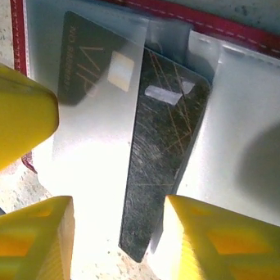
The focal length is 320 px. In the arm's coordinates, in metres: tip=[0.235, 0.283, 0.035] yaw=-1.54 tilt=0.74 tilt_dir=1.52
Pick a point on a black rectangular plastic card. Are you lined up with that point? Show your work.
Black rectangular plastic card: pixel (161, 139)
Going straight down, the gripper lands at: (156, 181)
Offset right in the image ≈ 0.000 m
Offset up in the image ≈ 0.016 m
Image right, in the arm's axes = (cos(yaw), sin(yaw)) = (cos(-1.54), sin(-1.54)) = (0.031, -1.000)
Image up, in the arm's axes = (-sin(yaw), cos(yaw)) = (1.000, 0.031)
Move = offset right × image right + offset up × image up = 0.000 × (0.031, -1.000) + 0.016 × (1.000, 0.031) = (0.016, 0.000) m
Goal = tip + move = (0.235, 0.283) + (0.016, 0.000) = (0.251, 0.283) m
Distance to move = √(0.016² + 0.000²) = 0.016 m
Lined up (within 0.02 m)? 0.016 < 0.02, so yes
